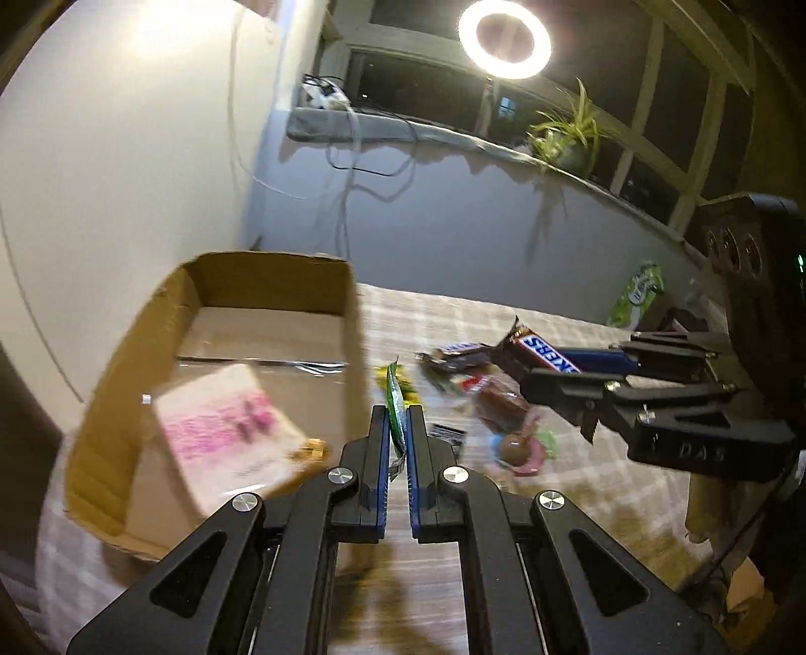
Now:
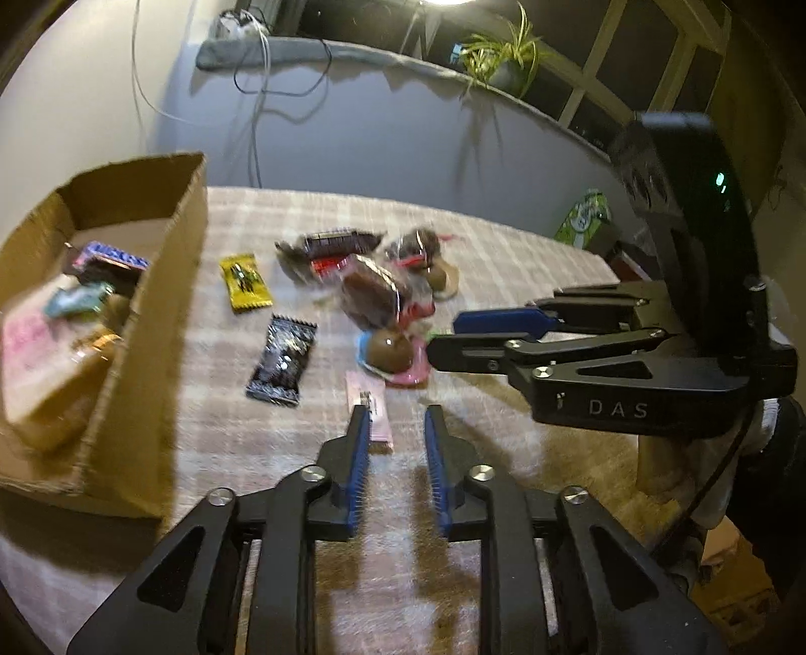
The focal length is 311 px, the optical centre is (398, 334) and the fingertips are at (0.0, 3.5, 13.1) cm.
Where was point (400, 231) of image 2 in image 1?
[502, 335]
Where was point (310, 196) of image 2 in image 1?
[428, 299]
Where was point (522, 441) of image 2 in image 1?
[597, 510]
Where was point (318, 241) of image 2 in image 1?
[457, 357]
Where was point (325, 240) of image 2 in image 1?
[462, 356]
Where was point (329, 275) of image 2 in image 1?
[470, 390]
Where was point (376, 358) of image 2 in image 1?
[506, 456]
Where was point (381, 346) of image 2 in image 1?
[510, 447]
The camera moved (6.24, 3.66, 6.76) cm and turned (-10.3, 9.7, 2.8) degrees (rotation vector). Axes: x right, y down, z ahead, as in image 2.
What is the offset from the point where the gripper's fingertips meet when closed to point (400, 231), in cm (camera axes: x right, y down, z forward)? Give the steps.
Match in image 1: (502, 335)
Lens distortion: too large to triangulate
Depth by eye ~ 29.7 cm
Right of the camera ~ 0.2 cm
Down from the camera ~ -10.3 cm
From the fingertips = (right, down, depth) - fingertips = (0.2, -10.3, 29.7) - (0.0, 3.5, 13.1) = (0.2, -13.8, 16.6) cm
Between the fingers? no
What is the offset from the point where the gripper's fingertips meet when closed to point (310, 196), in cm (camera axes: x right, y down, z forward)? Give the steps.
Match in image 1: (428, 299)
Lens distortion: too large to triangulate
Depth by eye ~ 29.6 cm
Right of the camera ~ -9.3 cm
Down from the camera ~ -14.6 cm
From the fingertips = (right, down, depth) - fingertips = (-9.3, -14.6, 29.6) - (0.0, 3.5, 13.1) = (-9.3, -18.1, 16.5) cm
Between the fingers? no
